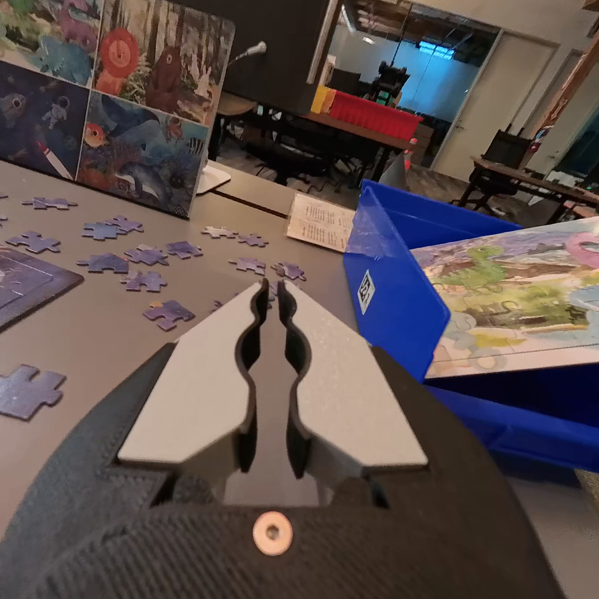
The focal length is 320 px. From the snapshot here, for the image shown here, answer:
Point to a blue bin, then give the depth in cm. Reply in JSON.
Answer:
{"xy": [398, 301], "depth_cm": 24.0}

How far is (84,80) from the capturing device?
37.7 centimetres

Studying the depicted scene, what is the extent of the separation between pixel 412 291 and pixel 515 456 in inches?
6.07

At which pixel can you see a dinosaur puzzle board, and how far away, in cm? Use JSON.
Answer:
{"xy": [555, 293], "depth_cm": 30.7}

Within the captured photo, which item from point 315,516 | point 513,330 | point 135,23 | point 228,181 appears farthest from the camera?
point 228,181

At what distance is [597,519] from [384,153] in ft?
6.07

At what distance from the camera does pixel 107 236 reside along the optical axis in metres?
0.32

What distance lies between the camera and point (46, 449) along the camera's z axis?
0.492 feet

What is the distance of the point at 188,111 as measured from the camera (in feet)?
1.26

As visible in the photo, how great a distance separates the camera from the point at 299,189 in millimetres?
3307

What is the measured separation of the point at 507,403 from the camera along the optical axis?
0.29 m

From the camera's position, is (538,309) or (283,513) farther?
(538,309)

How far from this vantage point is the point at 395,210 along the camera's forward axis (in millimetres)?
424

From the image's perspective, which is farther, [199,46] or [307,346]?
[199,46]

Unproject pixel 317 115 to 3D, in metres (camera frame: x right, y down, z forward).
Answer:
(0.070, -0.869, 1.569)

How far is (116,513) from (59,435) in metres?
0.15

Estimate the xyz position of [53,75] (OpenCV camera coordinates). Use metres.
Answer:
(-0.299, -0.270, 0.375)

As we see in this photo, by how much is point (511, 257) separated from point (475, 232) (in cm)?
8.4

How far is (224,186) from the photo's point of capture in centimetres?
55.5

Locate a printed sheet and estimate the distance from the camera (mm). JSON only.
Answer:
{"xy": [323, 224], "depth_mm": 539}
